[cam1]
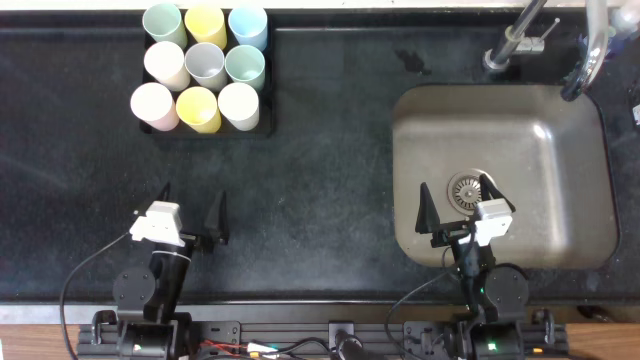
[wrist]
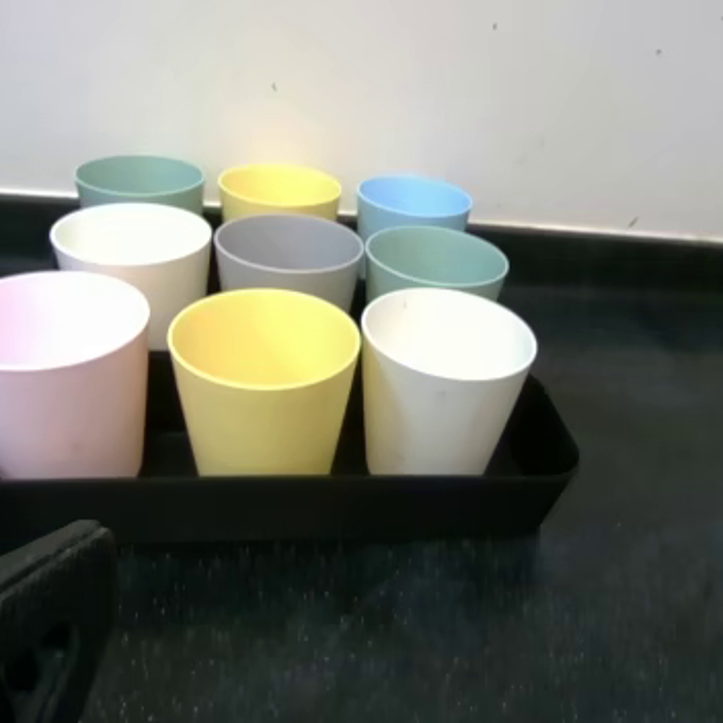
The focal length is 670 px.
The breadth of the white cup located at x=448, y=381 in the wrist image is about 6.4 cm.
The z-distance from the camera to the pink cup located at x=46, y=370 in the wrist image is 22.5 cm.
